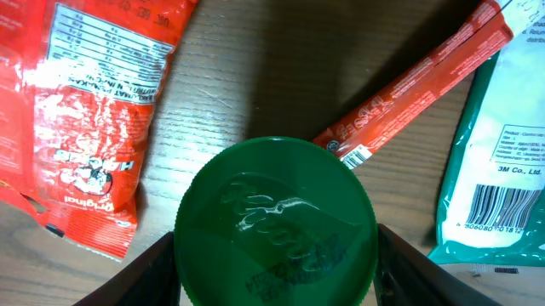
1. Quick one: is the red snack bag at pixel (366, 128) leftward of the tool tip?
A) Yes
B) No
B) No
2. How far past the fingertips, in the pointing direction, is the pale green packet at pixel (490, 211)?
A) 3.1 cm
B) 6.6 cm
B) 6.6 cm
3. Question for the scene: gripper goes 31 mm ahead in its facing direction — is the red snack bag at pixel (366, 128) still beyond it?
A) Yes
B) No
A) Yes
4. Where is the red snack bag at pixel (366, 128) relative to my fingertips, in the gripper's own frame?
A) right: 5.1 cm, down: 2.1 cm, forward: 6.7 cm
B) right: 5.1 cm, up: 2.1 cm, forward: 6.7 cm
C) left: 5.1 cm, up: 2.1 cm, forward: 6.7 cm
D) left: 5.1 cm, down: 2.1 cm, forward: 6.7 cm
B) right: 5.1 cm, up: 2.1 cm, forward: 6.7 cm
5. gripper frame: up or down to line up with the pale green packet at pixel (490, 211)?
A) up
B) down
B) down
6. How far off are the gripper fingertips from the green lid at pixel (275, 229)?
2.6 cm
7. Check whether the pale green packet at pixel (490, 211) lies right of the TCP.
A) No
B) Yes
B) Yes
